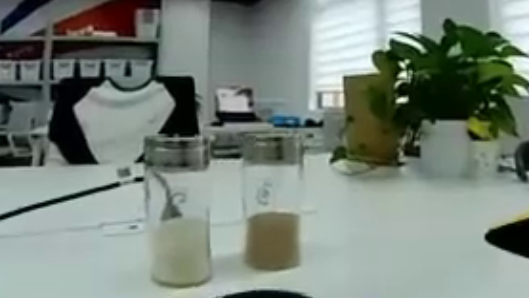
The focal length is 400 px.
(1) If objects are stored in an array ordered by image column, with index 0 at the left, which gets the last index: the potted plant at [453, 79] or the seasoning bottle at [176, 161]?
Solution: The potted plant.
(2) Would a gripper nudging the potted plant at [453, 79] straight to the image's closest side edge push it right or left?
Solution: Right.
(3) Would the potted plant at [453, 79] take up less of the picture if it were relocated to the seasoning bottle at [176, 161]'s position?
Solution: No.
(4) To crop the potted plant at [453, 79] out of the photo while keeping the seasoning bottle at [176, 161], which edge should you trim from: bottom or top?
Solution: Top.
